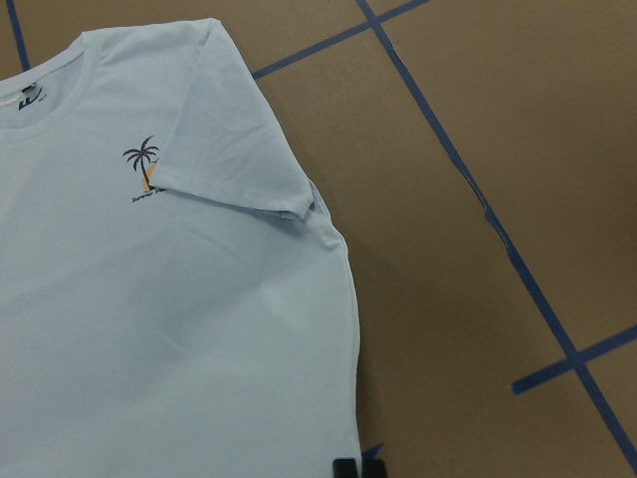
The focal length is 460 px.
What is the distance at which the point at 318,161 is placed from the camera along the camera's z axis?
0.473 metres

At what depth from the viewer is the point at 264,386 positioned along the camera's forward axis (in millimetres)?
409

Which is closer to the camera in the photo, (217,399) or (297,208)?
(217,399)

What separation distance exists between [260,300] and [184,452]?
146 millimetres

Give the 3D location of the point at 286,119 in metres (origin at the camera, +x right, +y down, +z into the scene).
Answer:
(-0.036, -0.126, 0.494)

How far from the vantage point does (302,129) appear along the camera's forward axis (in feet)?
1.600

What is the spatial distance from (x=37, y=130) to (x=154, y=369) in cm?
31.5

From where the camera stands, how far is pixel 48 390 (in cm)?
43.1

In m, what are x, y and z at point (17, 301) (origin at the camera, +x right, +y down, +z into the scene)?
(-0.306, 0.065, 0.464)

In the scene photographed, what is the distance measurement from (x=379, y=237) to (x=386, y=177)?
0.063m

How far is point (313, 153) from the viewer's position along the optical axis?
47.7 centimetres

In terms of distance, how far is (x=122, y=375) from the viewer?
1.402 ft

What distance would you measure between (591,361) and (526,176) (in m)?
0.174

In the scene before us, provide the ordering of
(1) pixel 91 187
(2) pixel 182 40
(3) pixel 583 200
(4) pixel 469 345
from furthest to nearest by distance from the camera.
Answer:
(2) pixel 182 40, (1) pixel 91 187, (3) pixel 583 200, (4) pixel 469 345

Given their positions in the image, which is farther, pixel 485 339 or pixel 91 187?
pixel 91 187

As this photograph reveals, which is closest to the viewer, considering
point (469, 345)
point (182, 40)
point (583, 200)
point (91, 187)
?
point (469, 345)

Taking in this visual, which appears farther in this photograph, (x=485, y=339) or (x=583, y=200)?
(x=583, y=200)

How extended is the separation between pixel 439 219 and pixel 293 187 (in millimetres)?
147

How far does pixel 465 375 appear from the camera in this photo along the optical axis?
1.287ft

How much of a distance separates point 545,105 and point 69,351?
526 millimetres

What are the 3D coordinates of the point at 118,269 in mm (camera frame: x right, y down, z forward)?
(-201, 32, 461)

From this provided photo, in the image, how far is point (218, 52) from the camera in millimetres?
528

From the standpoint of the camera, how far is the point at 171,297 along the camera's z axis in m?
0.445
